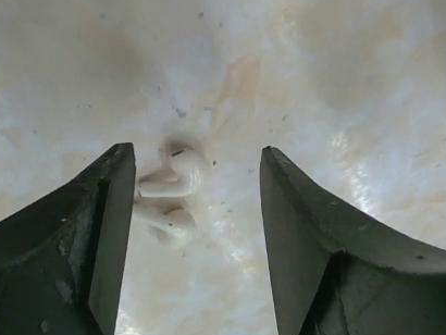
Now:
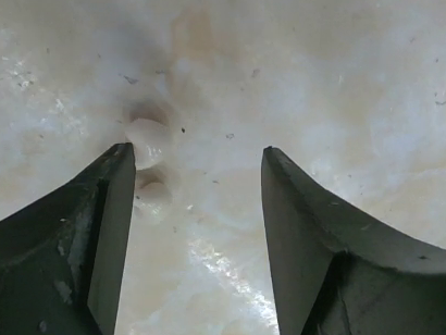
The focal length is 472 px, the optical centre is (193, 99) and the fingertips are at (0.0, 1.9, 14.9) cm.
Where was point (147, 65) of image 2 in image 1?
[198, 101]
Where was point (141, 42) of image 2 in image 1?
[199, 80]
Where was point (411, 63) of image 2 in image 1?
[402, 121]
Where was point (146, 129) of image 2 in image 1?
[188, 161]
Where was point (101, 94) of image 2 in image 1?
[150, 123]
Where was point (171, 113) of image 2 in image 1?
[208, 147]
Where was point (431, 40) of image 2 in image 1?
[419, 104]
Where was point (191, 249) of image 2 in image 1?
[197, 273]
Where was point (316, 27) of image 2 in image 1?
[339, 84]
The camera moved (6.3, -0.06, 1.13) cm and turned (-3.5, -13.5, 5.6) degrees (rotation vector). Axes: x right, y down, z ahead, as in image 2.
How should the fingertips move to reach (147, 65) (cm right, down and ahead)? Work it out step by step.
Match in image 1: (198, 101)
Lens distortion: small
Without the rotation = (198, 101) rotated by (3.5, 13.5, -5.6) degrees = (310, 66)
Parallax in x = 310 - 147 = 163 px
Pixels from centre = 310 - 193 = 117 px
Depth = (focal length * move right - pixels from centre * move ahead) / parallax = (472 * 6.3 - 117 * 1.13) / 163 = (2973.6 - 132.21) / 163 = 2841.39 / 163 = 17.4 cm
Right of the camera = (x - centre x) * depth / focal length = (147 - 193) * 17.4 / 472 = -1.7 cm
Down from the camera = (y - centre y) * depth / focal length = (65 - 99) * 17.4 / 472 = -1.3 cm
From the fingertips = (right, down, depth) - fingertips = (-1.7, -1.3, 17.4) - (0.0, 1.9, 14.9) = (-1.7, -3.2, 2.5) cm
Between the fingers? no
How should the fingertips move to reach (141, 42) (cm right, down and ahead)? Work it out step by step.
Match in image 1: (199, 80)
Lens distortion: small
Without the rotation = (199, 80) rotated by (3.5, 13.5, -5.6) degrees = (309, 44)
Parallax in x = 309 - 141 = 168 px
Pixels from centre = 309 - 193 = 116 px
Depth = (focal length * move right - pixels from centre * move ahead) / parallax = (472 * 6.3 - 116 * 1.13) / 168 = (2973.6 - 131.08) / 168 = 2842.52 / 168 = 16.9 cm
Right of the camera = (x - centre x) * depth / focal length = (141 - 193) * 16.9 / 472 = -1.9 cm
Down from the camera = (y - centre y) * depth / focal length = (42 - 99) * 16.9 / 472 = -2.0 cm
From the fingertips = (right, down, depth) - fingertips = (-1.9, -2.0, 16.9) - (0.0, 1.9, 14.9) = (-1.9, -3.9, 2.0) cm
Between the fingers? no
